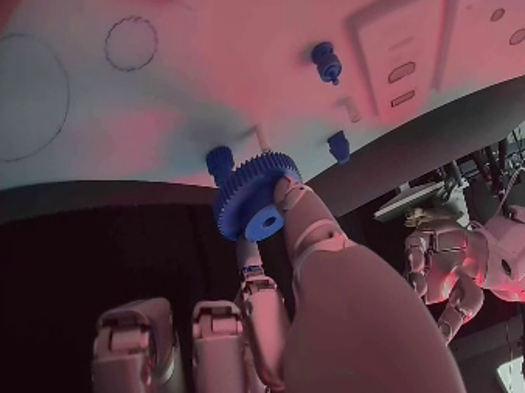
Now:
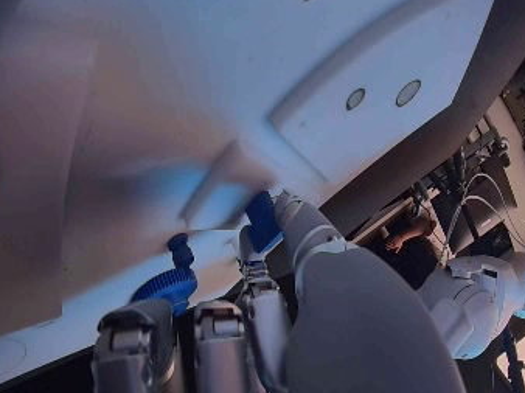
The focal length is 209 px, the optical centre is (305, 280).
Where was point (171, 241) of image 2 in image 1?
[321, 46]
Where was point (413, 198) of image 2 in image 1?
[445, 183]
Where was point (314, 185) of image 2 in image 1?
[428, 84]
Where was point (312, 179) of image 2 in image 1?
[431, 75]
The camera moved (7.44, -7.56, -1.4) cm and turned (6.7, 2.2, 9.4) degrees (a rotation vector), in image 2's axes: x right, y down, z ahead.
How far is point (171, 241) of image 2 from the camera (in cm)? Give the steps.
Match in image 1: (321, 46)
Lens distortion: too large to triangulate
Depth by eye ≈ 11.6 cm
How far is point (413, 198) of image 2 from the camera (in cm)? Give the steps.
Match in image 1: (445, 183)
Lens distortion: too large to triangulate
Depth by eye ≈ 134.9 cm
